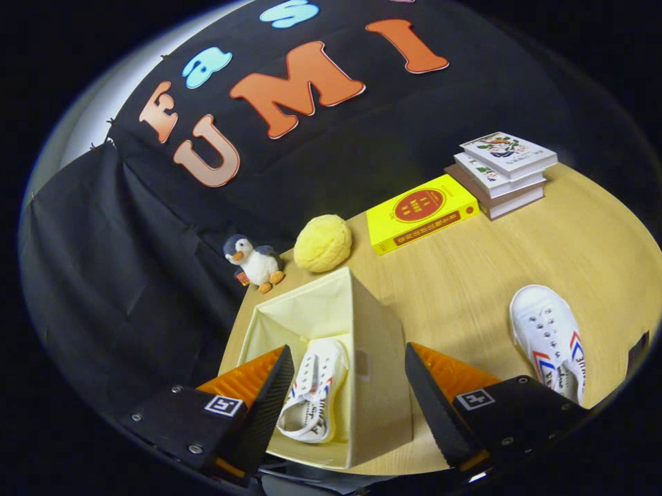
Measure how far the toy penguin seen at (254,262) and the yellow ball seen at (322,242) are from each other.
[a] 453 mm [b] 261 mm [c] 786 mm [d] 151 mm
[b]

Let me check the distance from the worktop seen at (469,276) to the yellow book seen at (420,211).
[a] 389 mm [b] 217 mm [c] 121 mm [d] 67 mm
[b]

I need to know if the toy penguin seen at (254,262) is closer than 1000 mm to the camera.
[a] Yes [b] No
[a]

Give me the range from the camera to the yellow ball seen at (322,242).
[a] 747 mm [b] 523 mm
[b]

